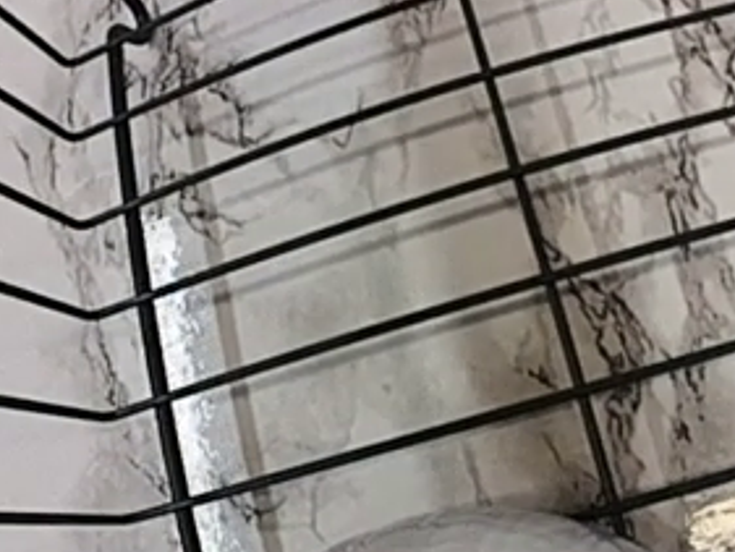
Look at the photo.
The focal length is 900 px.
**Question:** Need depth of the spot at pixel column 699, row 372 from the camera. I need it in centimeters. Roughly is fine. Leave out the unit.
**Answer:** 20

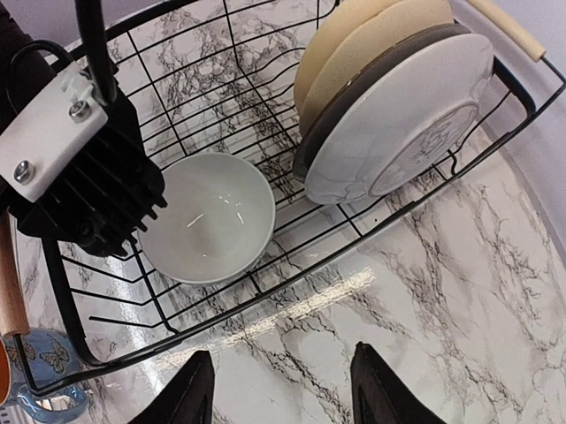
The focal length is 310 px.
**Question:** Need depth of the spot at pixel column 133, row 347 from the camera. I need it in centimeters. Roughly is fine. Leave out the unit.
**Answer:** 29

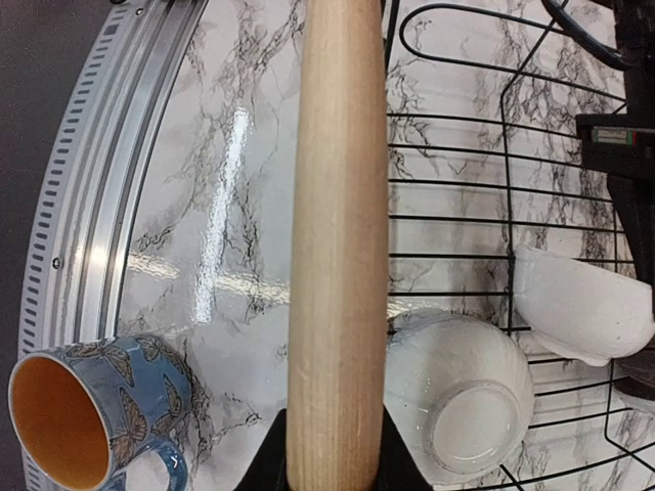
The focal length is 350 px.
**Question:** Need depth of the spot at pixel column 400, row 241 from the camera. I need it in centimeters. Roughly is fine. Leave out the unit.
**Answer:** 26

